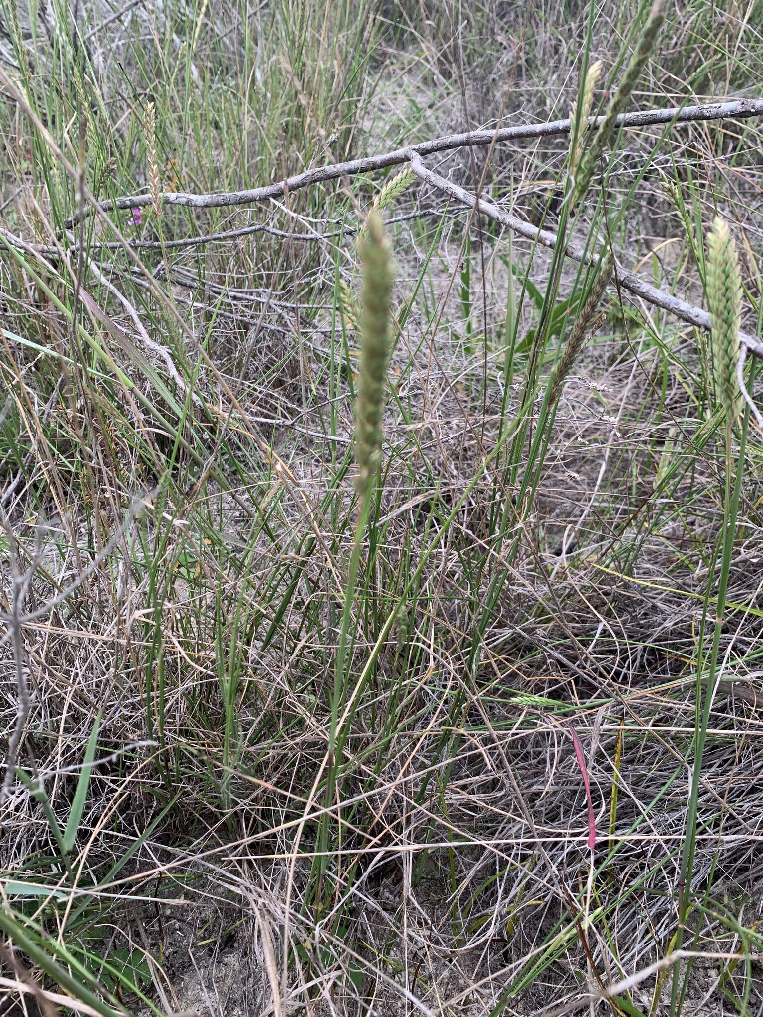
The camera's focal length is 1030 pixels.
Input: Is the slender grass culm at (725, 546) less than 200mm away from where the picture was taken?
Output: No.
